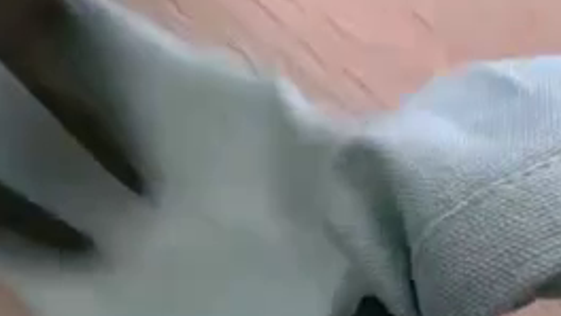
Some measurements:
Query: The spot at pixel column 49, row 168 is how far from the camera? Roughly is fine.
Result: 265 mm.
Query: What's the as-the-crow-flies distance from the spot at pixel column 375, row 88 to the spot at pixel column 173, row 160? Roughly is fine.
Result: 80 mm.
Query: How far is the spot at pixel column 49, row 168 to the spot at pixel column 468, row 236? Roughly is fine.
Result: 207 mm.
Query: distance from camera to the spot at pixel column 375, row 88? Roughly is fine.
Result: 265 mm.
Query: The spot at pixel column 479, row 223 closer than 200 mm to the lens?
Result: Yep.
Query: Looking at this photo, what's the depth of the spot at pixel column 173, row 160? Roughly is fine.
Result: 262 mm.
